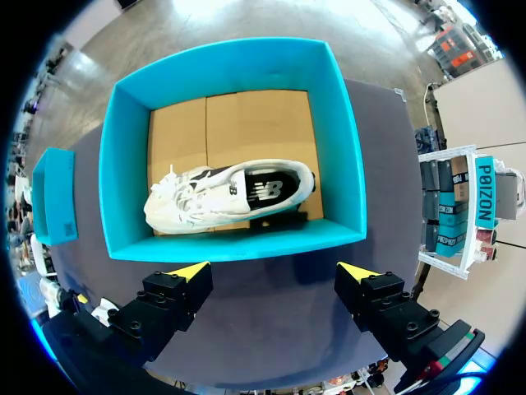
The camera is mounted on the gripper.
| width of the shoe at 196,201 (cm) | 7.0 |
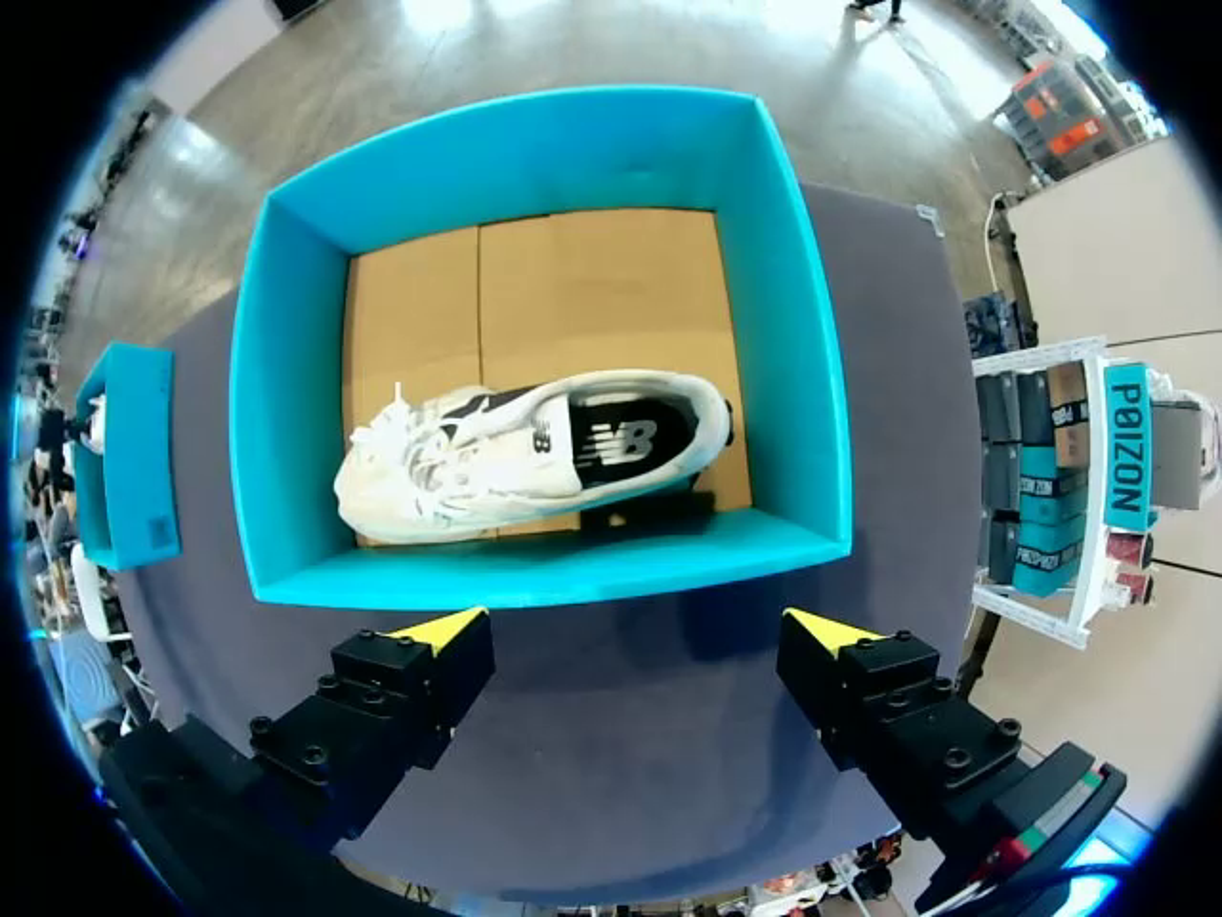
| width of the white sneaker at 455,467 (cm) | 7.1 |
